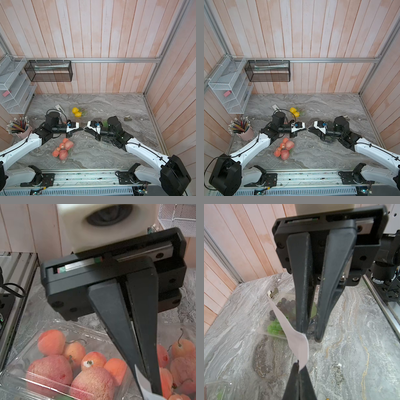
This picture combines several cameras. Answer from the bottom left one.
Give an estimate of the distance between pixel (167, 270) and the fruit boxes located at (19, 358). Answer in centimetres. Tell me briefly.
As the crow flies, pixel (167, 270) to the fruit boxes located at (19, 358) is 26.4 centimeters.
Give an estimate of the distance between pixel (178, 382) and pixel (50, 330). Answer in centimetres. Tell me briefly.
As the crow flies, pixel (178, 382) to pixel (50, 330) is 22.9 centimeters.
Give an estimate of the distance between pixel (143, 394) and pixel (111, 310). Answer in centimetres. Tell me briefly.
As the crow flies, pixel (143, 394) to pixel (111, 310) is 5.0 centimeters.
Give an estimate of the distance between pixel (145, 341) and pixel (71, 343). Answer in centimetres. Tell me briefly.
As the crow flies, pixel (145, 341) to pixel (71, 343) is 26.2 centimeters.
Please tell me the depth of pixel (178, 382) as seen from the camera. Answer in centimetres. Tell me briefly.
From the lens, pixel (178, 382) is about 31.0 centimeters away.
